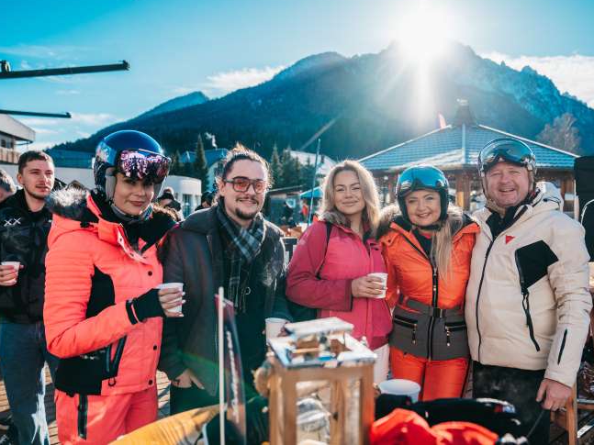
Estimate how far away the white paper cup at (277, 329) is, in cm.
175.0
